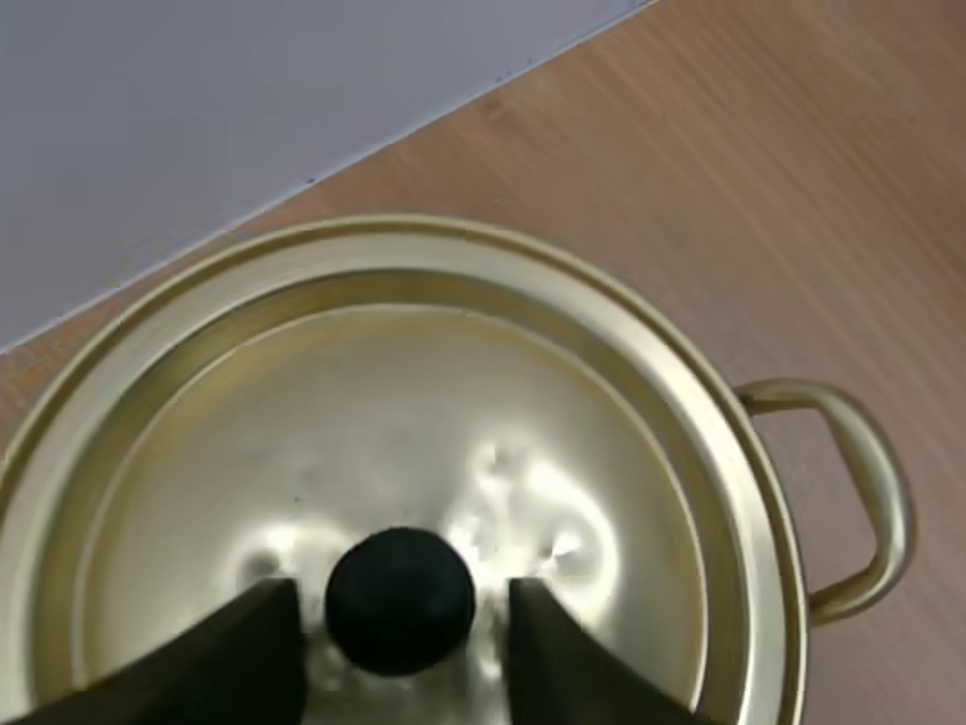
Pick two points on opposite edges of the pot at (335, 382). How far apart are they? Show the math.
Real span ≈ 16.5 cm
Edges: (22, 427), (806, 633)
Span in pixels = √((806 − 22)² + (633 − 427)²) = 811 px
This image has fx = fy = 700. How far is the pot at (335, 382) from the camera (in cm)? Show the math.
Distance = focal length × real span ÷ span in pixels = 700 × 16.5 ÷ 811 = 14.2 cm
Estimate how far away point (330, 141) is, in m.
0.240
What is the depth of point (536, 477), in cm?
15.1
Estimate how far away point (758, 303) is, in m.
0.249
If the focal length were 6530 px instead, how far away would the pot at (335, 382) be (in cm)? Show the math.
Distance = focal length × real span ÷ span in pixels = 6530 × 16.5 ÷ 811 = 132.9 cm
